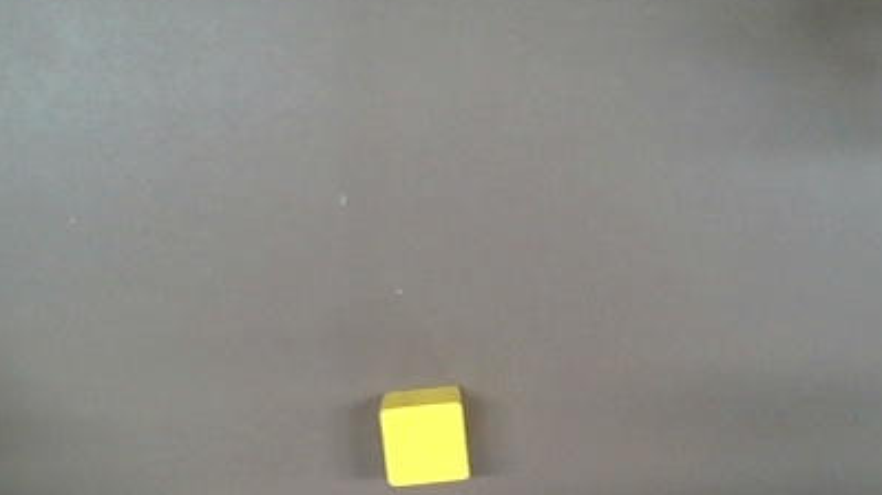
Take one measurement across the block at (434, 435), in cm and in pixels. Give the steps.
Physical size ≈ 5.3 cm
Opposite edges: (380, 441), (468, 432)
Size in pixels = √((468 - 380)² + (441 - 432)²) = 88 px
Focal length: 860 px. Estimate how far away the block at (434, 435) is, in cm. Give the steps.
Depth = focal length · physical size / size in pixels = 860 · 5.3 / 88 = 51.8 cm
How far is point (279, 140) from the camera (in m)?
0.529
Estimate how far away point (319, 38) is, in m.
0.516
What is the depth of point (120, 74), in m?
0.522
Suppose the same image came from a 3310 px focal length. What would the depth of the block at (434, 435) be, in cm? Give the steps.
Depth = focal length · physical size / size in pixels = 3310 · 5.3 / 88 = 199.4 cm
